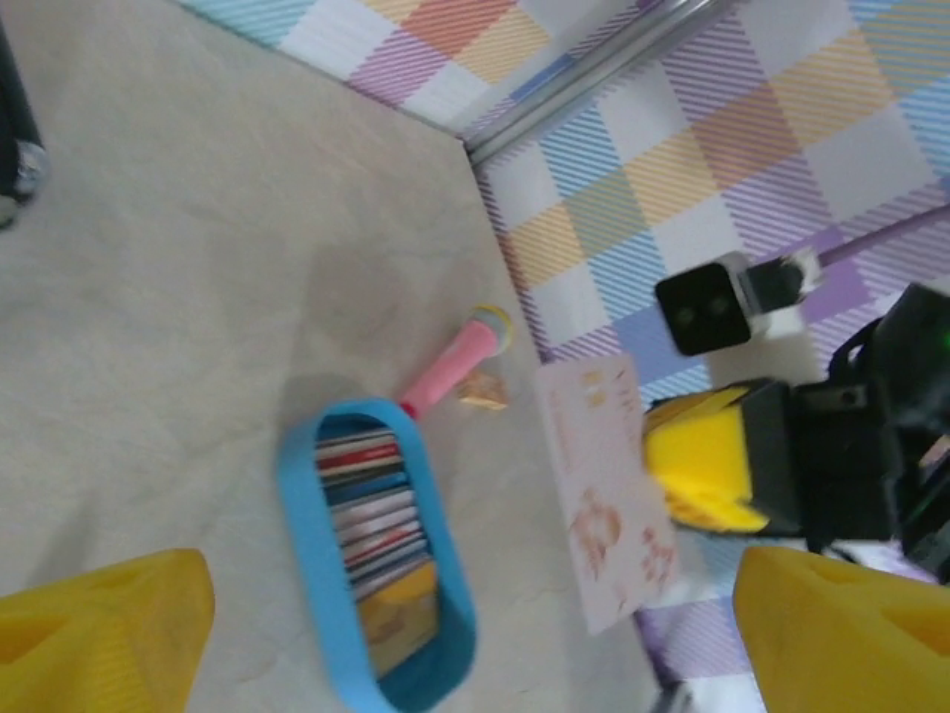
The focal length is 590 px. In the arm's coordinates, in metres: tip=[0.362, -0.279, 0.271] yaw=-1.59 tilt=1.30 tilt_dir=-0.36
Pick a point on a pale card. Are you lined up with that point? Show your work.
Pale card: pixel (601, 496)
Where the gripper would land if lowered straight down: left of the image
Offset right in the image ≈ 0.097 m
Offset up in the image ≈ 0.056 m
Image right, in the arm's axes = (cos(yaw), sin(yaw)) = (cos(-1.59), sin(-1.59)) = (-0.019, -1.000)
Image up, in the arm's axes = (-sin(yaw), cos(yaw)) = (1.000, -0.019)
Move = offset right * image right + offset up * image up = 0.097 * (-0.019, -1.000) + 0.056 * (1.000, -0.019) = (0.054, -0.098) m
Target = tip + move = (0.362, -0.279) + (0.054, -0.098) = (0.416, -0.377) m
Distance to move = sqrt(0.054^2 + (-0.098)^2) = 0.112 m
Lined up (within 0.02 m)? 0.112 >= 0.02, so no
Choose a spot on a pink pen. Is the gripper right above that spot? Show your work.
Pink pen: pixel (450, 366)
Where the gripper would land if lowered straight down: left of the image
Offset right in the image ≈ 0.229 m
Offset up in the image ≈ 0.287 m
Image right, in the arm's axes = (cos(yaw), sin(yaw)) = (cos(-1.59), sin(-1.59)) = (-0.019, -1.000)
Image up, in the arm's axes = (-sin(yaw), cos(yaw)) = (1.000, -0.019)
Move = offset right * image right + offset up * image up = 0.229 * (-0.019, -1.000) + 0.287 * (1.000, -0.019) = (0.283, -0.234) m
Target = tip + move = (0.362, -0.279) + (0.283, -0.234) = (0.645, -0.513) m
Distance to move = sqrt(0.283^2 + (-0.234)^2) = 0.367 m
Lined up (within 0.02 m)? 0.367 >= 0.02, so no
